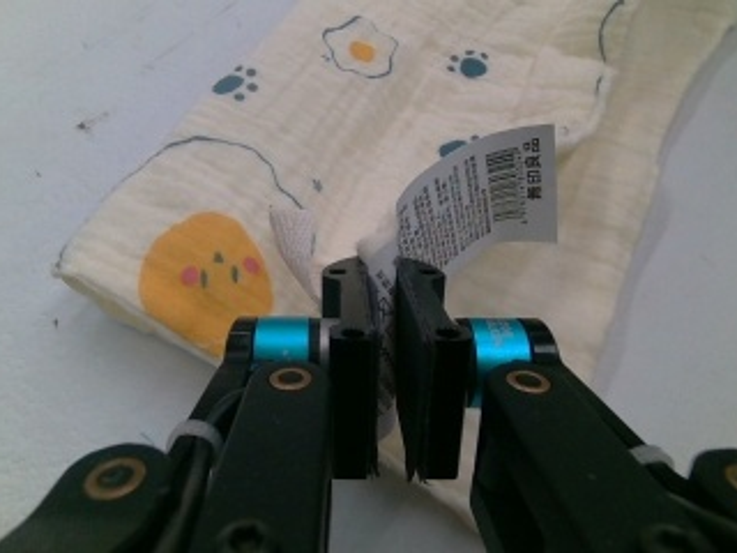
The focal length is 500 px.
the fabric at x=302, y=127 camera range: 0.169 meters.
farther target (the surface at x=464, y=84, the surface at x=622, y=224): The surface at x=464, y=84.
range to the surface at x=514, y=104: 0.192 meters.
the surface at x=556, y=314 or the surface at x=139, y=464 farther away: The surface at x=556, y=314.
est. distance the fabric at x=302, y=127 to the surface at x=572, y=298: 0.101 meters.
measured depth of the surface at x=572, y=298: 0.150 meters.
the surface at x=139, y=464 to the surface at x=514, y=104 dist: 0.180 meters.
3D distance between the surface at x=556, y=314 and the surface at x=464, y=84: 0.102 meters.
